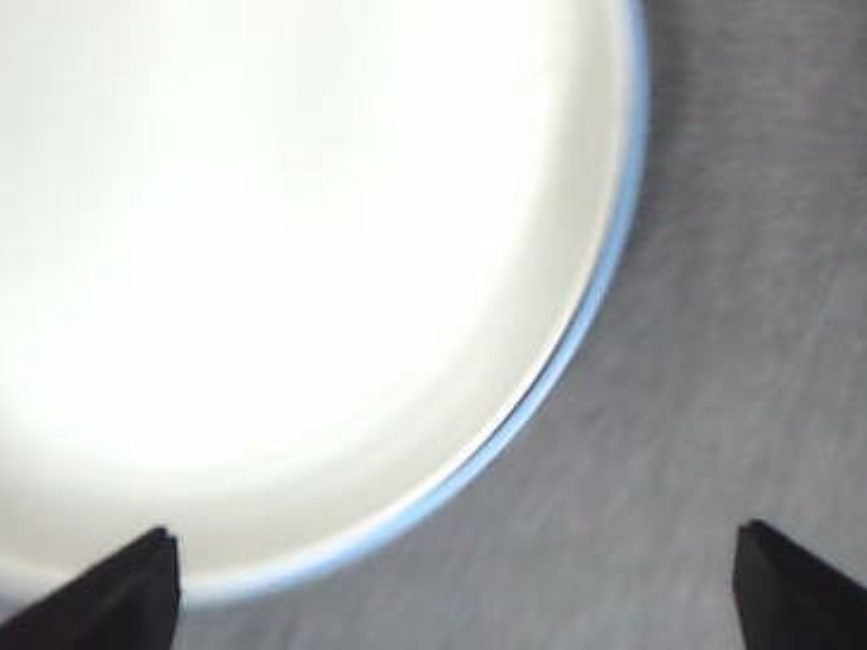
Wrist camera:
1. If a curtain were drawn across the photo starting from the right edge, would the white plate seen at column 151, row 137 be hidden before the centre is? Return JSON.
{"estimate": "no"}
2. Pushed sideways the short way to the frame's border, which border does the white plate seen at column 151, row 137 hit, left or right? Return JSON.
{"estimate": "left"}
